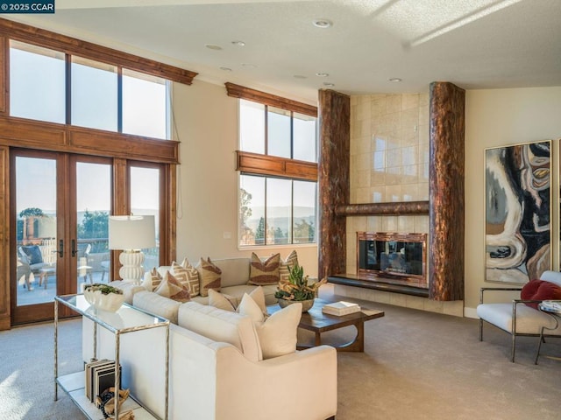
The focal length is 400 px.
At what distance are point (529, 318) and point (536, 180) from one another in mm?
1940

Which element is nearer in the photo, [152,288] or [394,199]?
[152,288]

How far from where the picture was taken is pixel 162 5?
391 cm

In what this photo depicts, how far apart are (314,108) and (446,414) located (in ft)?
23.1

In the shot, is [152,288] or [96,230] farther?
[96,230]

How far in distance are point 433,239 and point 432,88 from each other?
2109mm

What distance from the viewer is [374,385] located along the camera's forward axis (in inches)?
127

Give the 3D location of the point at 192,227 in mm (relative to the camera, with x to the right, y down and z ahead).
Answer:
(-1452, 296, 6543)

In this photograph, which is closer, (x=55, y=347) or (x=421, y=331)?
(x=55, y=347)

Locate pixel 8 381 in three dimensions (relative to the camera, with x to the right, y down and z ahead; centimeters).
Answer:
(-223, 141, 326)

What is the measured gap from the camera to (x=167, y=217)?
6.30 metres

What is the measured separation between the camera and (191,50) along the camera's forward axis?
5.25 metres

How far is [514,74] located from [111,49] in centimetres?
530

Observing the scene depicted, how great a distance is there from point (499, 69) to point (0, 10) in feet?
18.2

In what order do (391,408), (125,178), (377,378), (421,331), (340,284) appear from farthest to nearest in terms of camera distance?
(340,284), (125,178), (421,331), (377,378), (391,408)

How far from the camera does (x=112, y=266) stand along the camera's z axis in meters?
5.72

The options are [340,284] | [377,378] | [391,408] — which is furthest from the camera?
[340,284]

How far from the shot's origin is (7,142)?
4.78 m

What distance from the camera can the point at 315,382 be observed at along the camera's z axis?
2406mm

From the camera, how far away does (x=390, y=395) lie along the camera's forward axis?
3027 millimetres

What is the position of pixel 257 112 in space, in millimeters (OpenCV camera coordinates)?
(-450, -1893, 7688)

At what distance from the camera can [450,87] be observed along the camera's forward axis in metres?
5.46

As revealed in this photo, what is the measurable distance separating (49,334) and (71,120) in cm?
276
